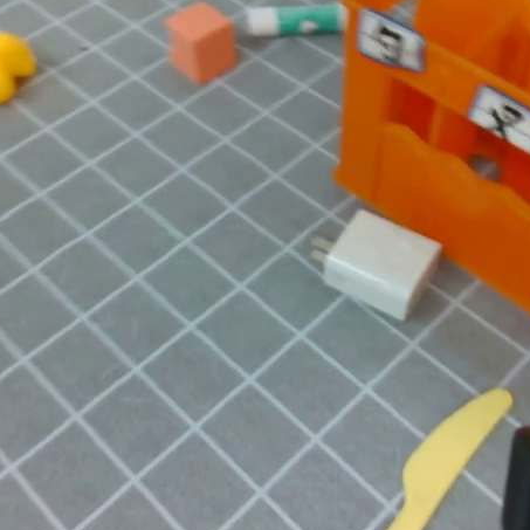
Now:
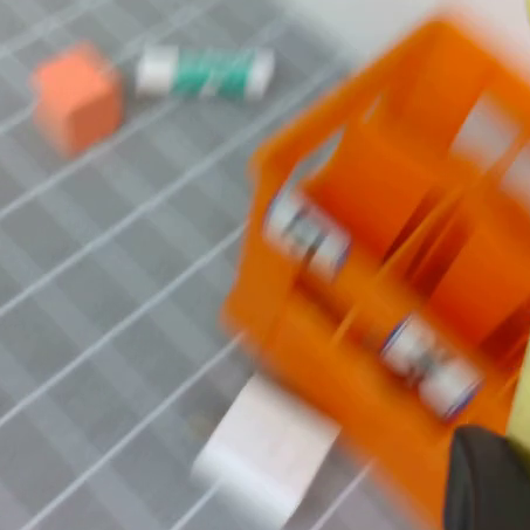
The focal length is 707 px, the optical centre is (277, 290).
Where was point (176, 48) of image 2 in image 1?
[275, 7]
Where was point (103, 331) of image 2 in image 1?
[239, 193]
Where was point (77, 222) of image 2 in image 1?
[211, 124]
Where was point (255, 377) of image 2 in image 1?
[366, 210]
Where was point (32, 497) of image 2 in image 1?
[197, 301]
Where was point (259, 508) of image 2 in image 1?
[378, 305]
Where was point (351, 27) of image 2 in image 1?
out of view
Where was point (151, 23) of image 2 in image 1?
out of view
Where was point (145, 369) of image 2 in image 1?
[275, 216]
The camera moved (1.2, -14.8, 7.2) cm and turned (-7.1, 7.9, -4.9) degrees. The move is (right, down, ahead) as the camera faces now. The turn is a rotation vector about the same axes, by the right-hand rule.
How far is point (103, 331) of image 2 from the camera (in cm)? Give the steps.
Match in image 1: (239, 193)
Lens distortion: small
With the camera's turn undone = (239, 193) rotated by (7.1, -7.9, 4.9) degrees = (150, 92)
Disparity in y = 92 - 331 = -239 px
Pixels from centre = 92 - 290 = -198 px
Depth = (focal length * move down - pixels from centre * move ahead) / disparity = (707 * (-14.8) - (-198) * 7.2) / (-239) = (-10463.6 - (-1425.6)) / (-239) = -9038 / (-239) = 37.8 cm
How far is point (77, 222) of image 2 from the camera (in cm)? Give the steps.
Match in image 1: (211, 124)
Lens distortion: small
With the camera's turn undone = (211, 124) rotated by (7.1, -7.9, 4.9) degrees = (126, 14)
Disparity in y = 14 - 222 = -208 px
Pixels from centre = 14 - 290 = -276 px
Depth = (focal length * move down - pixels from centre * move ahead) / disparity = (707 * (-14.8) - (-276) * 7.2) / (-208) = (-10463.6 - (-1987.2)) / (-208) = -8476.4 / (-208) = 40.8 cm
